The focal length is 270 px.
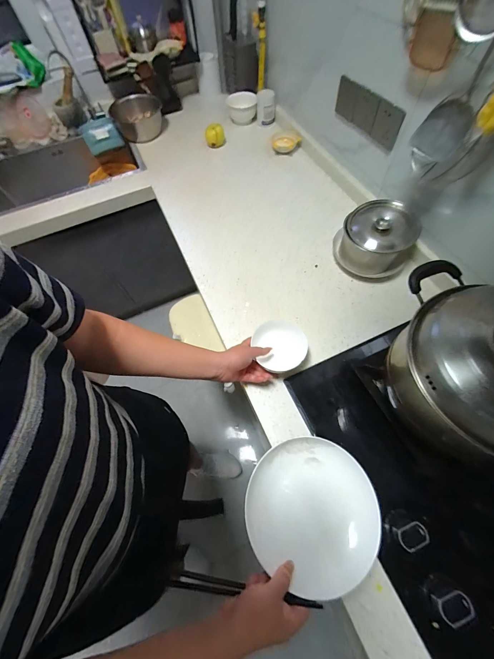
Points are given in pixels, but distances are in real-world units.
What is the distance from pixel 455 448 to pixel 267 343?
399 mm

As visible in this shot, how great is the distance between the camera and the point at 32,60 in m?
0.974

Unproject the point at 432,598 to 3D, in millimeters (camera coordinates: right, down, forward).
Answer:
(298, 430, 432)

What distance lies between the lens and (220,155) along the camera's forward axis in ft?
3.321

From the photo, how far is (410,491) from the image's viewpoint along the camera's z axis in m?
0.499

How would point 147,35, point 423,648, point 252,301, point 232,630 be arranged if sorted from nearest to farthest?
1. point 232,630
2. point 423,648
3. point 252,301
4. point 147,35

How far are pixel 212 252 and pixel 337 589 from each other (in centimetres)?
77.1

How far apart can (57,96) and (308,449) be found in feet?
4.913

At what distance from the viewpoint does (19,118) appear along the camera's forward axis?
1046 mm

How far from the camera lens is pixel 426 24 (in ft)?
1.592

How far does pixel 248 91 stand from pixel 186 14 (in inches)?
13.74

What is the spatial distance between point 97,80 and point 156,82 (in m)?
0.233

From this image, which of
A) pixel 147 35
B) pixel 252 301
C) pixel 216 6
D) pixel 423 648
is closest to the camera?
pixel 423 648

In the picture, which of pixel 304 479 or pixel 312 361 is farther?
pixel 312 361

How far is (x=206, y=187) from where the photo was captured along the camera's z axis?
1011 millimetres

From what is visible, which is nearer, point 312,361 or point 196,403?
point 312,361

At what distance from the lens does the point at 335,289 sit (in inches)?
28.64

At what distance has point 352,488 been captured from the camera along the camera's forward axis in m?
0.440

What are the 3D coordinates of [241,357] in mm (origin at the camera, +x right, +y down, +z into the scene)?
(-11, 55, 535)

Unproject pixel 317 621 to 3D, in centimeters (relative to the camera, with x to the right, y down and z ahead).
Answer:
(26.0, 107.4, 99.2)

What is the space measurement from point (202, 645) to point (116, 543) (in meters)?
0.149

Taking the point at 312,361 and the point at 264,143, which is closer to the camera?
the point at 312,361

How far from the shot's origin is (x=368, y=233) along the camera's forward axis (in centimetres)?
68.2
